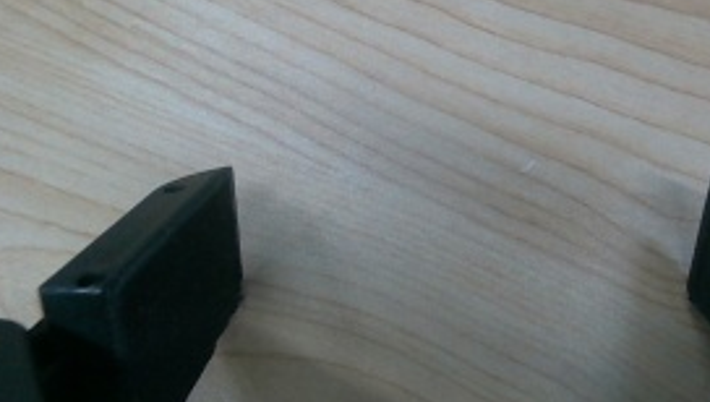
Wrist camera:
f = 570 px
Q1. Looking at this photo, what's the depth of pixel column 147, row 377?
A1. 2.7 inches

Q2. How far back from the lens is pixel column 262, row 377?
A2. 3.9 inches

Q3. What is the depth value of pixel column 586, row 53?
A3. 4.7 inches

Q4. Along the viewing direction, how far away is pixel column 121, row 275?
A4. 2.5 inches

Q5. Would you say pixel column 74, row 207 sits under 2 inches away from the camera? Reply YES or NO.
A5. NO

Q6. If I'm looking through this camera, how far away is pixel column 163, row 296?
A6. 2.8 inches

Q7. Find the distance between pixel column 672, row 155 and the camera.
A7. 4.2 inches

